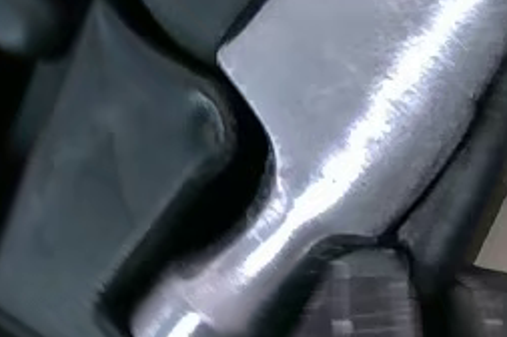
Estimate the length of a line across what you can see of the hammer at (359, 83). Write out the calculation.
Real size ~ 3.3 cm
Edges: (263, 6), (449, 156)
Apparent size = sqrt((449 - 263)**2 + (156 - 6)**2) = 239 px
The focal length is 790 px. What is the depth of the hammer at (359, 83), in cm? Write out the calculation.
Depth = focal length * real size / apparent size = 790 * 3.3 / 239 = 10.9 cm
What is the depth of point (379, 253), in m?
0.103
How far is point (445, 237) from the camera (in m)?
0.103
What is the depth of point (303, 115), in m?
0.108
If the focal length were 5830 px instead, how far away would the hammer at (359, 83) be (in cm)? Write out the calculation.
Depth = focal length * real size / apparent size = 5830 * 3.3 / 239 = 80.5 cm
